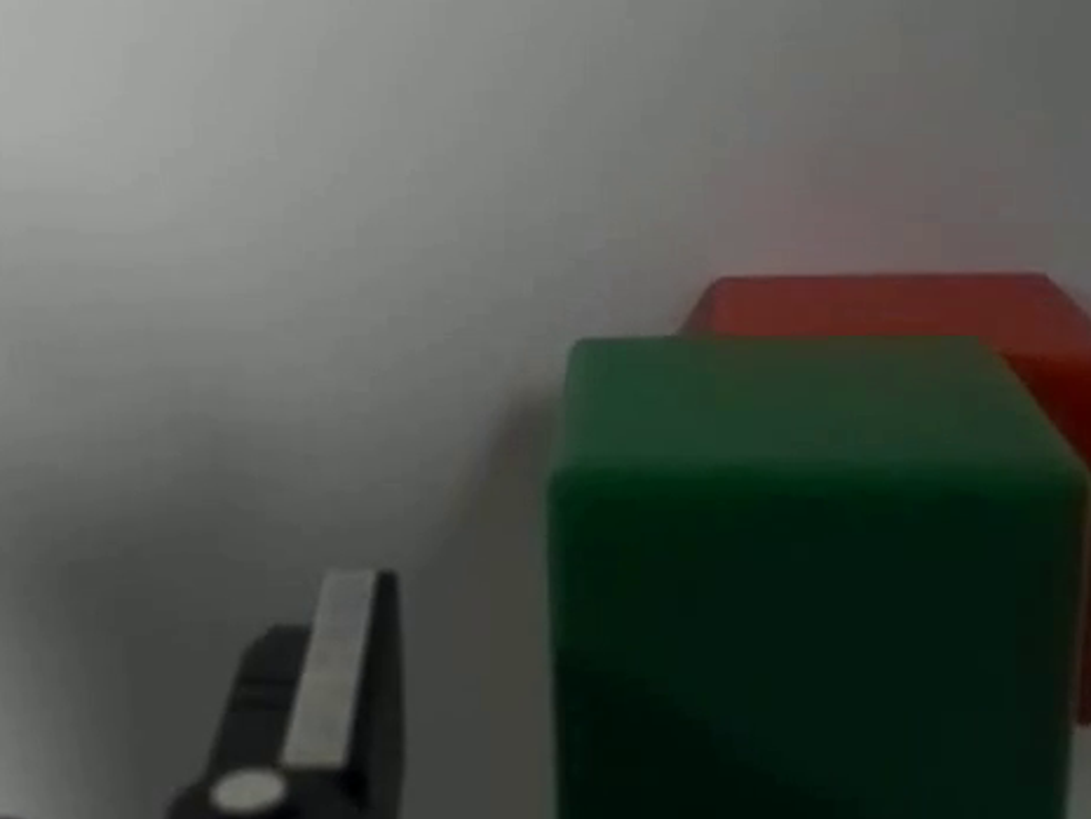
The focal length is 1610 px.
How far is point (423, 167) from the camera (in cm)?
24.0
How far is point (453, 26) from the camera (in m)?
0.23
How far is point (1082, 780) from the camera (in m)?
0.26
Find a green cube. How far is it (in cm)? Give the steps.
Location: (815, 491)
Edge pixels: (552, 630), (1075, 638)
Apparent span = √((1075 − 552)² + (638 − 630)²) = 523 px
Real span ≈ 4.8 cm
Distance = focal length × real span ÷ apparent span = 1610 × 4.8 ÷ 523 = 14.8 cm
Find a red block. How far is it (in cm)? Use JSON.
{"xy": [1045, 308], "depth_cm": 21.7}
